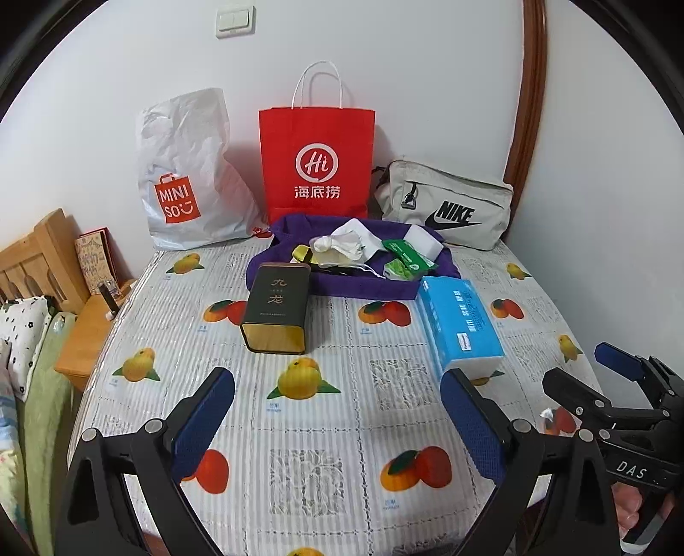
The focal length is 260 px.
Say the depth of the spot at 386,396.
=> Around 30 cm
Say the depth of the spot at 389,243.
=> Around 50 cm
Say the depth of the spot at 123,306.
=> Around 38 cm
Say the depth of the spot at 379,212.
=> Around 66 cm
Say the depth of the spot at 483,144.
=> Around 59 cm
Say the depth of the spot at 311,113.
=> Around 41 cm
